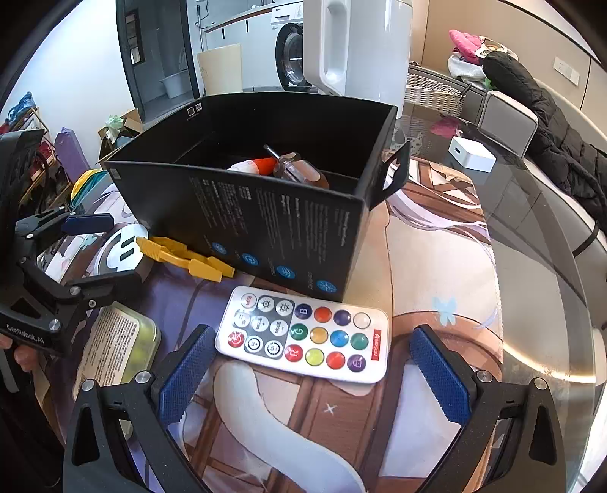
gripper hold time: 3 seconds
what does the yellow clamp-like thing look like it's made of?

plastic

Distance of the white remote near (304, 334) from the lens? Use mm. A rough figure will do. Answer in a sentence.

I'd estimate 109 mm.

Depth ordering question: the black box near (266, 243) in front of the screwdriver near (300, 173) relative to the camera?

yes

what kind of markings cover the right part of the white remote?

colorful round dots

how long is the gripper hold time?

3 seconds

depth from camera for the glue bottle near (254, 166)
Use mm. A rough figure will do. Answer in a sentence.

The depth is 167 mm.

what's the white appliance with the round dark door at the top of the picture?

it looks like a front-loading washing machine or dryer.

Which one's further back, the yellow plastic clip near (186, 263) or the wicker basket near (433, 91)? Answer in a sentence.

I'd go with the wicker basket.

